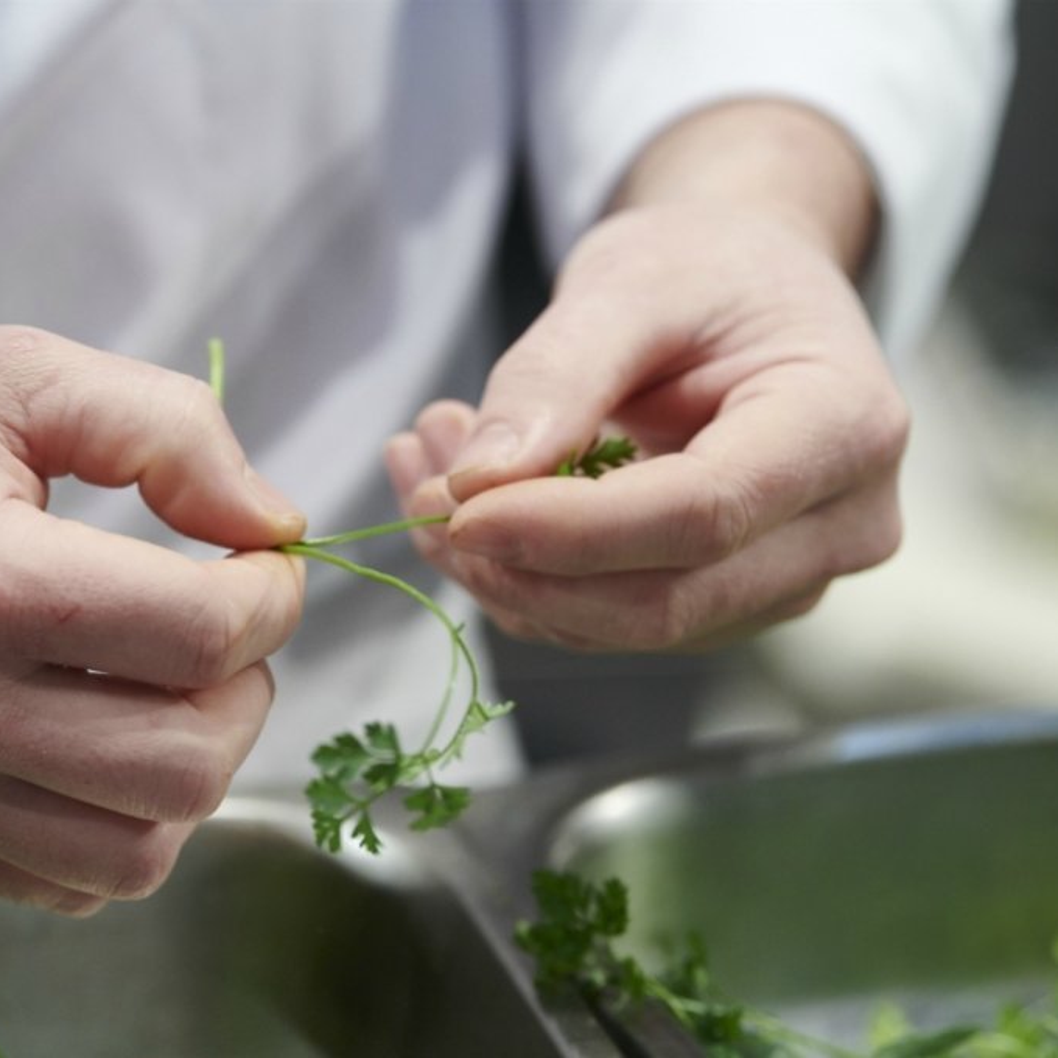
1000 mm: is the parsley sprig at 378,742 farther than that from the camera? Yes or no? no
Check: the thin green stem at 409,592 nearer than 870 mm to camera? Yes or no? yes
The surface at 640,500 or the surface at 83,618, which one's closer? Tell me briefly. The surface at 83,618, by the look of it.
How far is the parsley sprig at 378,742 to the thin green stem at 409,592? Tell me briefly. About 49 mm.
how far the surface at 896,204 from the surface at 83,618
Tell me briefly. Around 371 mm, point to point.
